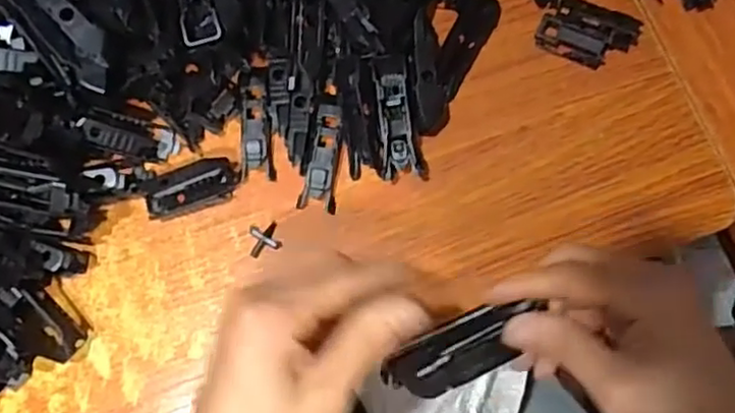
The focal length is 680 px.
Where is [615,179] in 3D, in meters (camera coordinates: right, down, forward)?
(0.138, -0.015, 0.379)

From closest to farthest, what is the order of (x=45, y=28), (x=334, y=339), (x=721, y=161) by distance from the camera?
(x=334, y=339) → (x=45, y=28) → (x=721, y=161)

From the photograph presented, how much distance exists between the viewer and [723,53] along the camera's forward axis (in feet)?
1.301

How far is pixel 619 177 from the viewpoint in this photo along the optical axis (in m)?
0.379

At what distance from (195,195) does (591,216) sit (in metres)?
0.222

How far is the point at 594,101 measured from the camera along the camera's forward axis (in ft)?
1.277

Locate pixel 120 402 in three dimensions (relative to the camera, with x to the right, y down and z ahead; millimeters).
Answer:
(-131, 104, 364)

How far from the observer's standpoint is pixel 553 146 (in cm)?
38.5

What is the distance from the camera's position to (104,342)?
371 mm

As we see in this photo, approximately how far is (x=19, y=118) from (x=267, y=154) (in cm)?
13.0

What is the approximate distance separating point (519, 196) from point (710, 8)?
0.164 m

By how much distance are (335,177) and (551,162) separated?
12.2 centimetres

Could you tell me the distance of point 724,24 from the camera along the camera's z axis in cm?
39.9

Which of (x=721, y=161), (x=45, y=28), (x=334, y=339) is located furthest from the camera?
(x=721, y=161)

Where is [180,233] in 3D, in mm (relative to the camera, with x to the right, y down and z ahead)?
(-105, 15, 382)

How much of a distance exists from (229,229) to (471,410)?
6.68 inches

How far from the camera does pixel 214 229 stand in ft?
1.253

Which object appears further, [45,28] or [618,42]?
[618,42]

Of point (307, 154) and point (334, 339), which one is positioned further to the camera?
point (307, 154)

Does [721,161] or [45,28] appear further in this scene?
[721,161]

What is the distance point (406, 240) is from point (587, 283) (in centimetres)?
11.4

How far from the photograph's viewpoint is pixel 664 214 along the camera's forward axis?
14.68 inches

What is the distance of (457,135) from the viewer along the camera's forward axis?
387 millimetres
